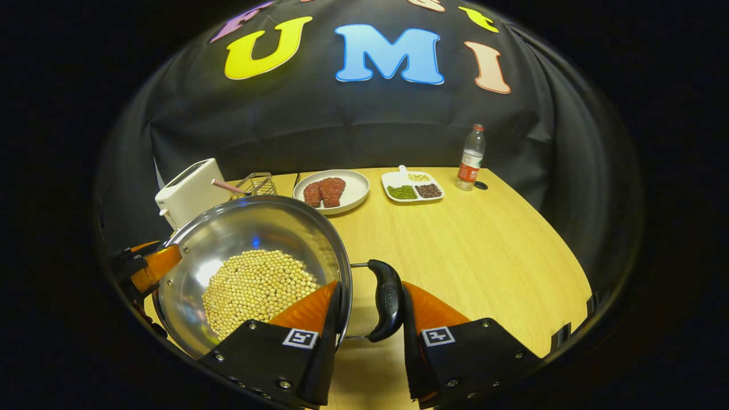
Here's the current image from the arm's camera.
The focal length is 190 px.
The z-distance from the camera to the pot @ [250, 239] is 0.226 m.
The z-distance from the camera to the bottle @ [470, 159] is 0.439 m.
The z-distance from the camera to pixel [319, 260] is 0.191 m.
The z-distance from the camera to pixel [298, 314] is 0.087 m.
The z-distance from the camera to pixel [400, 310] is 0.101 m.
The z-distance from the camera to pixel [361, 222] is 0.406 m.
